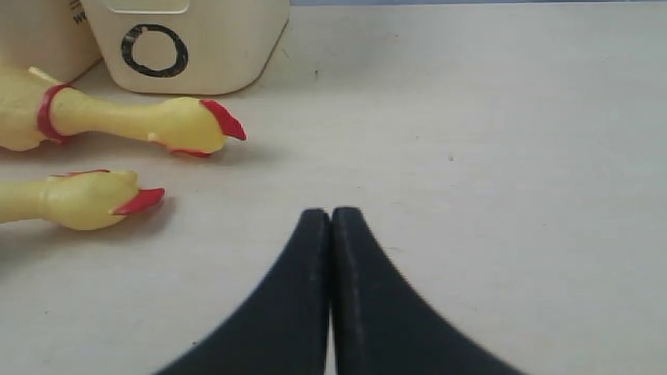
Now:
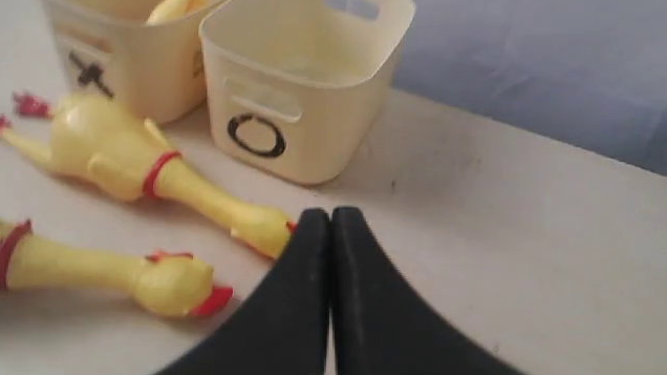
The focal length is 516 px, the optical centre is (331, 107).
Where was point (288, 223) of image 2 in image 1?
[204, 103]
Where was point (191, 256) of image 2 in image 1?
[107, 171]
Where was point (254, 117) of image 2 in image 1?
[144, 27]
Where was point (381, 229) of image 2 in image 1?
[312, 107]
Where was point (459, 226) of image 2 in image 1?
[390, 85]
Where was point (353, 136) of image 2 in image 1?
[257, 26]
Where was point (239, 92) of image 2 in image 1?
[118, 3]
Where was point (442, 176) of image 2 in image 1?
[362, 55]
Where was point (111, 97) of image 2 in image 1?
out of view
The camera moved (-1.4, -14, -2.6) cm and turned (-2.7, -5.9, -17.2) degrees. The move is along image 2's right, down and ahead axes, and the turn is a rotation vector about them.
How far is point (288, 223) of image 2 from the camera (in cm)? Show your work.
Match in image 1: (204, 103)
Lens distortion: small
With the camera's turn undone = (204, 103) rotated by (2.7, 5.9, 17.2) degrees = (268, 50)
Disparity in y = 50 - 223 = -173 px
Pixels from centre = 50 - 107 = -57 px
Depth = (focal length * move down - pixels from centre * move ahead) / disparity = (516 * (-14) - (-57) * (-2.6)) / (-173) = (-7224 - 148.2) / (-173) = -7372.2 / (-173) = 42.6 cm
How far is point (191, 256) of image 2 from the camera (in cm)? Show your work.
Match in image 1: (107, 171)
Lens distortion: small
With the camera's turn undone = (107, 171) rotated by (2.7, 5.9, 17.2) degrees = (162, 86)
Disparity in y = 86 - 256 = -170 px
Pixels from centre = 86 - 107 = -21 px
Depth = (focal length * move down - pixels from centre * move ahead) / disparity = (516 * (-14) - (-21) * (-2.6)) / (-170) = (-7224 - 54.6) / (-170) = -7278.6 / (-170) = 42.8 cm
